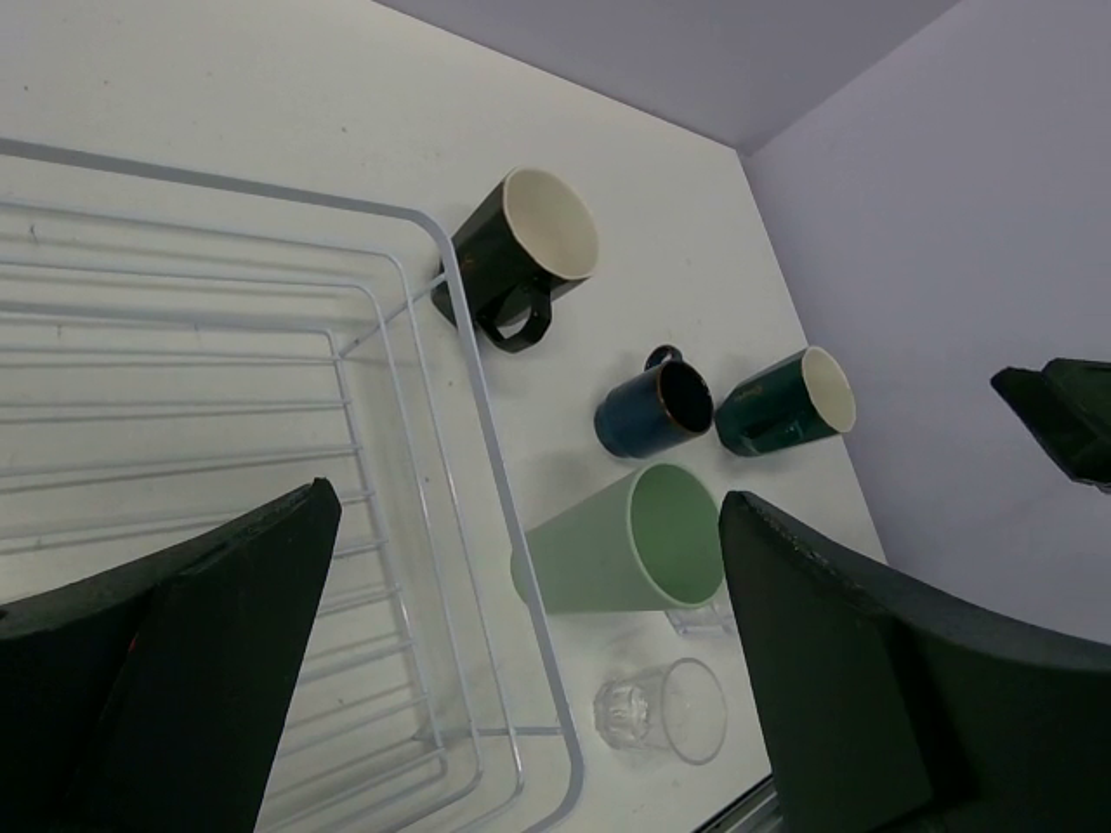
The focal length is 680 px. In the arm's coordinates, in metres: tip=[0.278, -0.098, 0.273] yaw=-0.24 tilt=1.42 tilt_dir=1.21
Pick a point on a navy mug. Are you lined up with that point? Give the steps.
Navy mug: pixel (662, 408)
Going straight down, the gripper lands at: (209, 652)
Gap right in the image ~ 0.248 m
Gap up in the image ~ 0.193 m
Image right, in the arm's axes = (cos(yaw), sin(yaw)) = (cos(-0.24), sin(-0.24)) = (0.971, -0.238)
Image up, in the arm's axes = (-sin(yaw), cos(yaw)) = (0.238, 0.971)
Move = gap right * image right + gap up * image up = 0.248 * (0.971, -0.238) + 0.193 * (0.238, 0.971) = (0.287, 0.128) m
Goal = tip + move = (0.278, -0.098) + (0.287, 0.128) = (0.565, 0.030) m
Length of the move = sqrt(0.287**2 + 0.128**2) = 0.314 m
Lined up (within 0.02 m)? 0.314 >= 0.02, so no
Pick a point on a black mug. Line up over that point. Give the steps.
Black mug: pixel (526, 247)
Going straight down, the gripper lands at: (209, 652)
Gap right in the image ~ 0.107 m
Gap up in the image ~ 0.251 m
Image right, in the arm's axes = (cos(yaw), sin(yaw)) = (cos(-0.24), sin(-0.24)) = (0.971, -0.238)
Image up, in the arm's axes = (-sin(yaw), cos(yaw)) = (0.238, 0.971)
Move = gap right * image right + gap up * image up = 0.107 * (0.971, -0.238) + 0.251 * (0.238, 0.971) = (0.164, 0.218) m
Goal = tip + move = (0.278, -0.098) + (0.164, 0.218) = (0.442, 0.120) m
Length of the move = sqrt(0.164**2 + 0.218**2) = 0.273 m
Lined up before the move (within 0.02 m)? 0.273 >= 0.02, so no
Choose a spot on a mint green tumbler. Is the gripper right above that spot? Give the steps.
Mint green tumbler: pixel (650, 512)
Going straight down, the gripper lands at: (209, 652)
Gap right in the image ~ 0.227 m
Gap up in the image ~ 0.105 m
Image right, in the arm's axes = (cos(yaw), sin(yaw)) = (cos(-0.24), sin(-0.24)) = (0.971, -0.238)
Image up, in the arm's axes = (-sin(yaw), cos(yaw)) = (0.238, 0.971)
Move = gap right * image right + gap up * image up = 0.227 * (0.971, -0.238) + 0.105 * (0.238, 0.971) = (0.245, 0.048) m
Goal = tip + move = (0.278, -0.098) + (0.245, 0.048) = (0.523, -0.050) m
Length of the move = sqrt(0.245**2 + 0.048**2) = 0.250 m
Lined up (within 0.02 m)? 0.250 >= 0.02, so no
